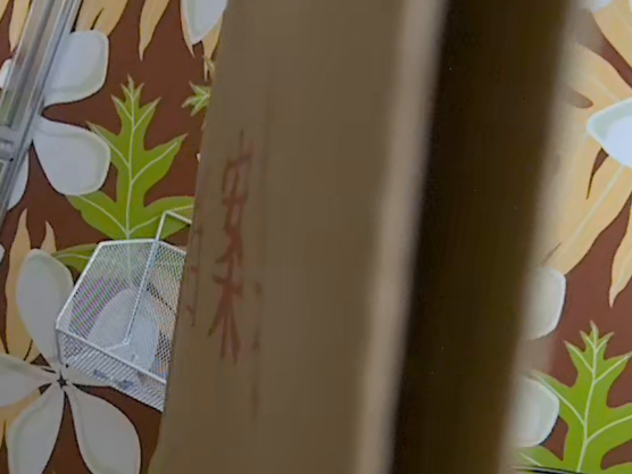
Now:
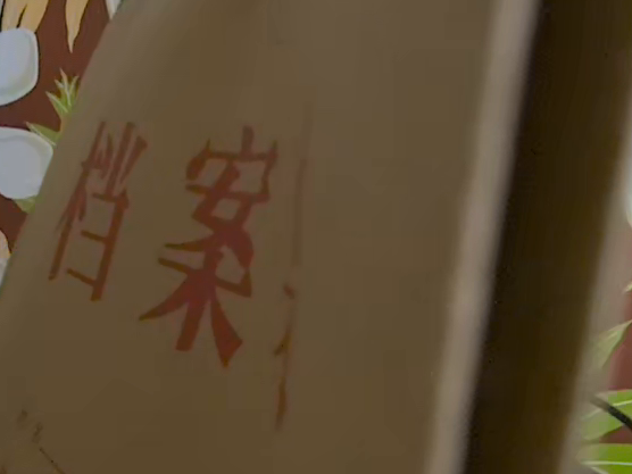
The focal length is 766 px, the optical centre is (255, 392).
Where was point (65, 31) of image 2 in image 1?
[137, 39]
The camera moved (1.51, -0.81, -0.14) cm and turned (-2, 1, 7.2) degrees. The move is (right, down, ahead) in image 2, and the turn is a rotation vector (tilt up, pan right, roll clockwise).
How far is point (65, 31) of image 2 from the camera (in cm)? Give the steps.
In image 1: (137, 39)
Lens distortion: small, but non-square pixels can throw off triangulation
Estimated depth ≈ 76.7 cm
